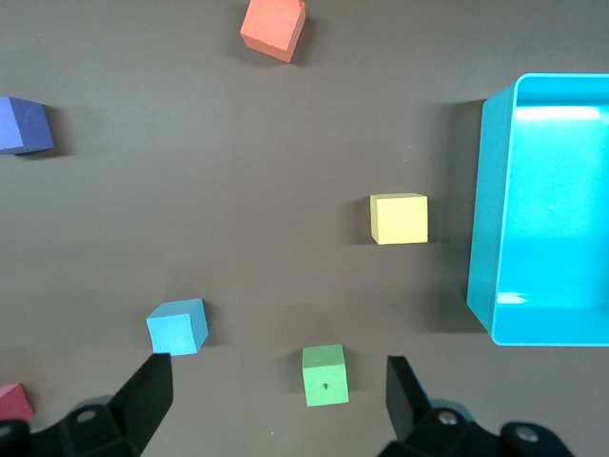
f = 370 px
- I want to know how far the point at 406,237 is from the camera. Report lengths in cm.
- 46.5 centimeters.
- Report the depth value at the point at 418,88. Report lengths in cm.
- 49.5 centimeters.
- If I drew a straight line from the point at 63,158 to the point at 442,96, how long would it be, in cm?
- 53.7 centimeters.
- The point at 8,340: how much farther than the point at 293,87, in cm?
- 7.5 centimeters.
- Looking at this photo, what's the depth of the point at 413,45, in cm?
- 48.5 centimeters.
- Estimate the camera's range to the point at 63,158. Report lengths in cm.
- 52.1 centimeters.
